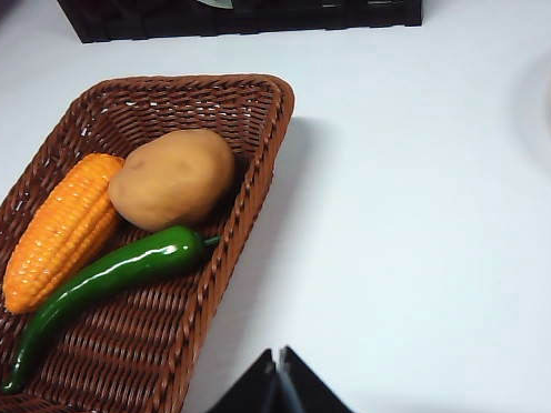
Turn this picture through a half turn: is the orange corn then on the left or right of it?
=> Right.
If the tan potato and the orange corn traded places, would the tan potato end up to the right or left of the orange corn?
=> Left.
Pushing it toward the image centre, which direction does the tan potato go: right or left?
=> Right.
